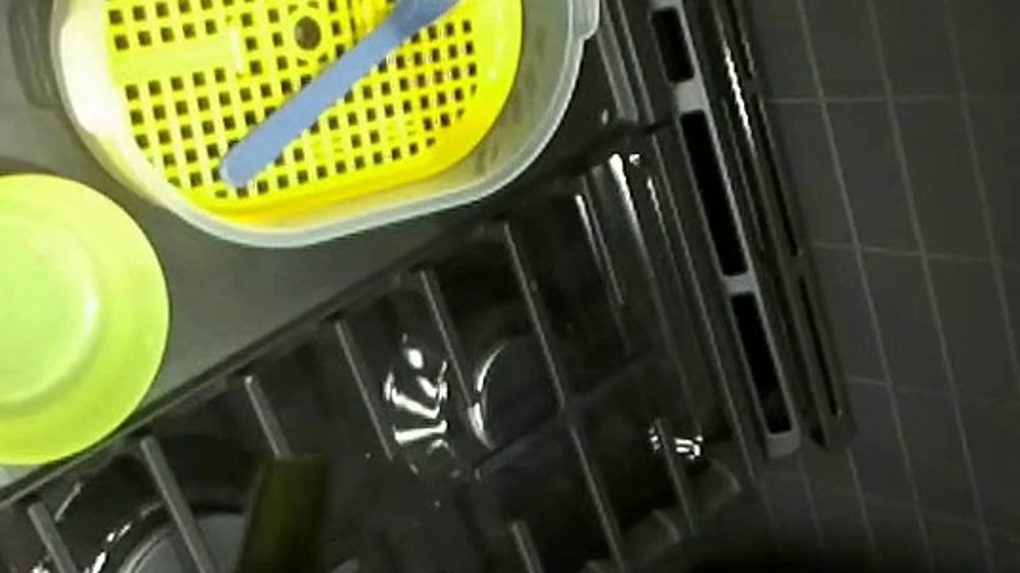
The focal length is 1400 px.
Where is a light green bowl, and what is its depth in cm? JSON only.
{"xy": [21, 318], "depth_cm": 60.8}
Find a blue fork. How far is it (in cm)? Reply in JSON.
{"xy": [343, 82], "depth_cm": 65.7}
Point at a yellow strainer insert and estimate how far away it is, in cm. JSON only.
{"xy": [174, 99], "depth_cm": 61.2}
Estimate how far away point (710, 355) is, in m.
0.882
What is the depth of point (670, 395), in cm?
87.5
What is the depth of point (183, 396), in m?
0.669
